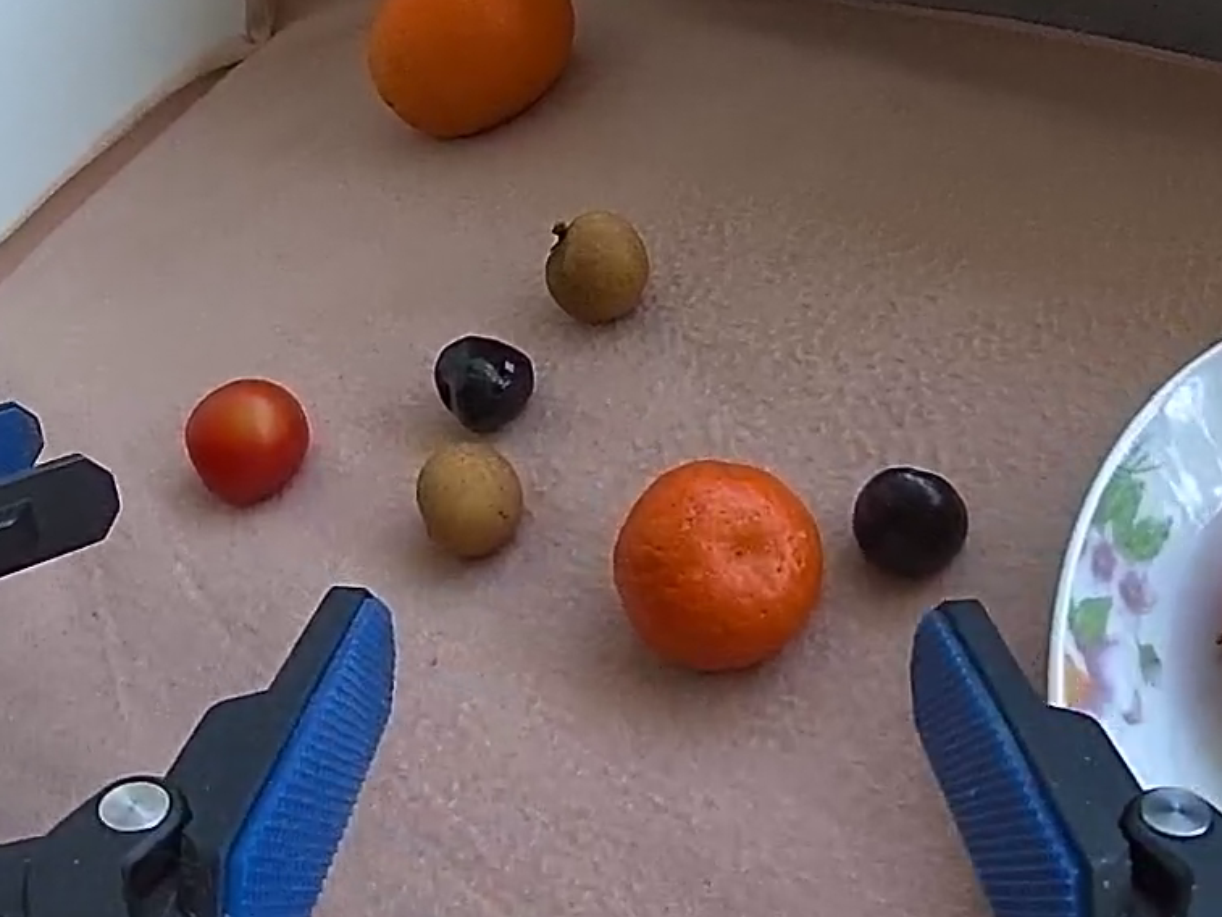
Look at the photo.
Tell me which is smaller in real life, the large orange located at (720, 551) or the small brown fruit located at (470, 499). the small brown fruit
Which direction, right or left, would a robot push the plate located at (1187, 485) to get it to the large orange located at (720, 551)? left
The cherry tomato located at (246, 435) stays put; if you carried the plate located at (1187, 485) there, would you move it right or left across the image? left
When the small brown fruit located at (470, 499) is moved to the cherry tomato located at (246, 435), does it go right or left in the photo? left
